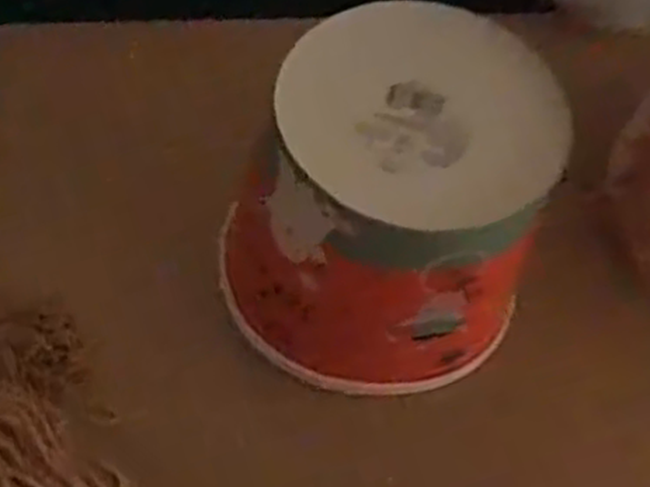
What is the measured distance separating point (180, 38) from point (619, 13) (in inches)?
11.32

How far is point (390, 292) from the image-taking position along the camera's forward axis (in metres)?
0.390

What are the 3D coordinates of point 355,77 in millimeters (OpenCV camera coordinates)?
(13, -74, 397)

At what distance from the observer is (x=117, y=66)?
57.0 cm

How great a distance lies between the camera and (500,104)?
40.1cm

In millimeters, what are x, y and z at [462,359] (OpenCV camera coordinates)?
(68, 60, 449)

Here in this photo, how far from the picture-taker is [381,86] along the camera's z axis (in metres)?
0.401

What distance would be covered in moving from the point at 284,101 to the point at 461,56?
3.51 inches

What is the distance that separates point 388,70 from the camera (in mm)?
405

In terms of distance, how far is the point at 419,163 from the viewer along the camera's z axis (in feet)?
1.259

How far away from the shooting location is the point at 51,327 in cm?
44.0

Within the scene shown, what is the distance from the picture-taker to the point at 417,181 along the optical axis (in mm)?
378

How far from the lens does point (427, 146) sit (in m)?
0.389

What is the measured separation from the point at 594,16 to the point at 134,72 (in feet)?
1.007

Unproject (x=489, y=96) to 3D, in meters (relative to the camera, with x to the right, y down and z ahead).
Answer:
(0.071, -0.065, 0.403)

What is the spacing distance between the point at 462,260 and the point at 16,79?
0.322 m
